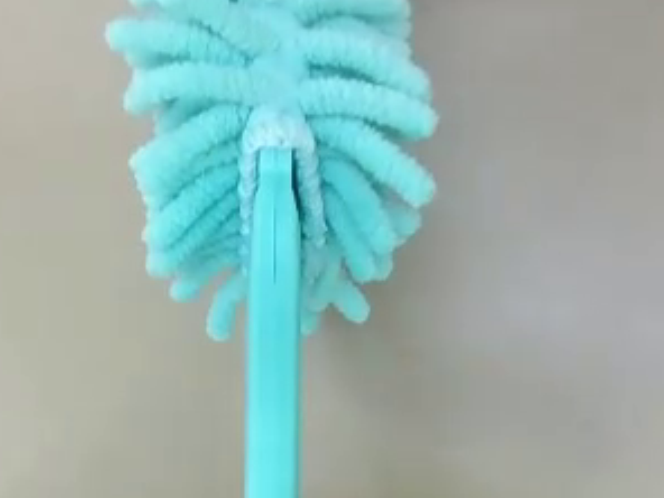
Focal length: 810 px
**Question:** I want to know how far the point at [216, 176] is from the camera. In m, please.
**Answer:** 0.148 meters

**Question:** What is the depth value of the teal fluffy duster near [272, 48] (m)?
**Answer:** 0.144 meters

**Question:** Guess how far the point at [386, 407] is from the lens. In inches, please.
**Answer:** 12.9 inches

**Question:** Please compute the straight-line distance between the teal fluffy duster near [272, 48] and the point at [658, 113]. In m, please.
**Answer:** 0.231 meters

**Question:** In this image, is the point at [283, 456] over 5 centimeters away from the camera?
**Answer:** yes

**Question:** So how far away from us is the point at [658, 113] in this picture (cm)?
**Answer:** 32.1 centimeters

